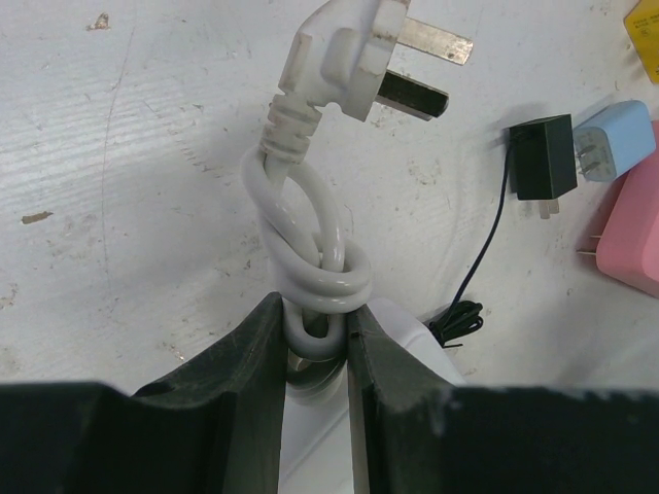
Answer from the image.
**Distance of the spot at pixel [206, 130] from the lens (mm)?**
225 millimetres

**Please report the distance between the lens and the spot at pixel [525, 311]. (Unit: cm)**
32 centimetres

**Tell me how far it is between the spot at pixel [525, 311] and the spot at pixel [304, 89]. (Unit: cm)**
28 centimetres

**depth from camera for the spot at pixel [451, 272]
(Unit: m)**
0.29 metres

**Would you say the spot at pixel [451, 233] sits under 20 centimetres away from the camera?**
no

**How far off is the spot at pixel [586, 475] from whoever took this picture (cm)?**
3 centimetres

